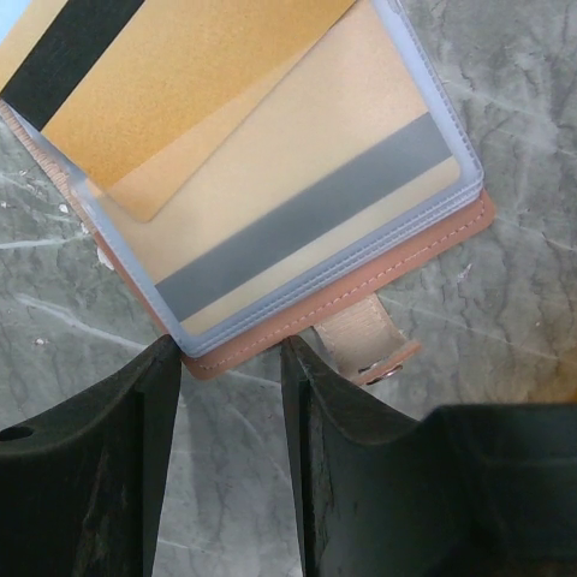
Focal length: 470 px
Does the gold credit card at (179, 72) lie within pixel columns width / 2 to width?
No.
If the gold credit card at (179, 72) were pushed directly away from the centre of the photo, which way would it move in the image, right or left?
Left.
